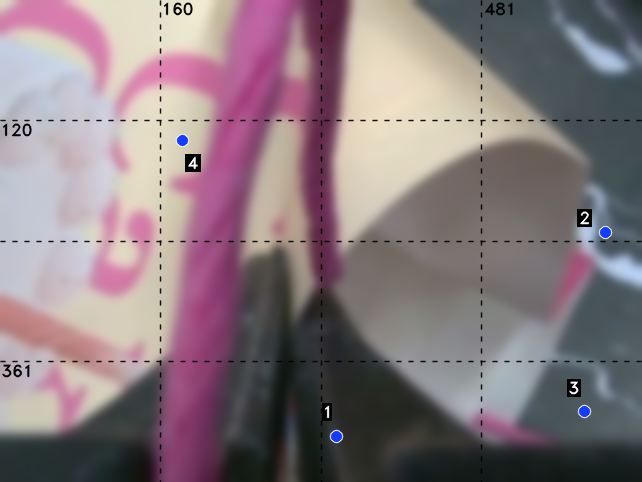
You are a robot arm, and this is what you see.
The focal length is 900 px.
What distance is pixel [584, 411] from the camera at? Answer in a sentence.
The camera's distance to pixel [584, 411] comes out to 30.2 cm.
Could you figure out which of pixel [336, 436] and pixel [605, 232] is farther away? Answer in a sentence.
Seen from the camera, of pixel [336, 436] and pixel [605, 232] the further one is pixel [605, 232].
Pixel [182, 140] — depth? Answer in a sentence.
The camera is separated from pixel [182, 140] by 17.7 cm.
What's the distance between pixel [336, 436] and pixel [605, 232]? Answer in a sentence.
Pixel [336, 436] and pixel [605, 232] are 25.0 cm apart.
